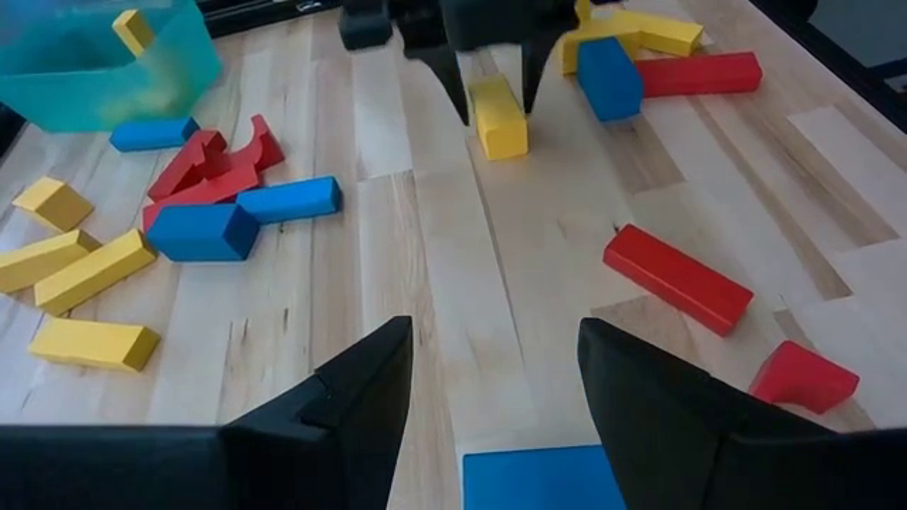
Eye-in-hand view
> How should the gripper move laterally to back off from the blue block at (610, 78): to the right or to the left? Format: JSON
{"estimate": "left"}
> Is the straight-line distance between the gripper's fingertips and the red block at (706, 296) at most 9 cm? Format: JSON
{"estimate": false}
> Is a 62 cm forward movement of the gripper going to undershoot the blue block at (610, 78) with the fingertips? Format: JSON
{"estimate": false}
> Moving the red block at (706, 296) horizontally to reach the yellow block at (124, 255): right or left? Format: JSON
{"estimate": "left"}
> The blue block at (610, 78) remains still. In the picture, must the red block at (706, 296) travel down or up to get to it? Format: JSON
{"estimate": "up"}
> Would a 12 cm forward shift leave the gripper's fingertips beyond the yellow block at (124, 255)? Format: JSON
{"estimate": false}
